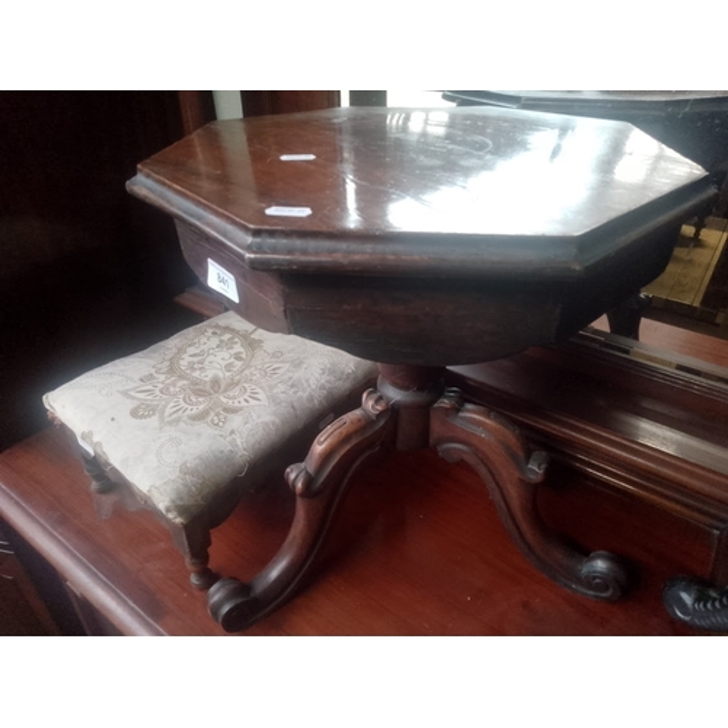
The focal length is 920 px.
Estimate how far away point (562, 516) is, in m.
0.968
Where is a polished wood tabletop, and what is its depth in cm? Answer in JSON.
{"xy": [421, 283], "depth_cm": 64.6}
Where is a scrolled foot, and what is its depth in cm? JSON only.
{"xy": [520, 494], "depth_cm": 84.2}
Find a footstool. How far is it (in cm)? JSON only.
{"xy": [204, 420], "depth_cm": 82.7}
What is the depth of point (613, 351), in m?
0.959
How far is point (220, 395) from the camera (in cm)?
85.6
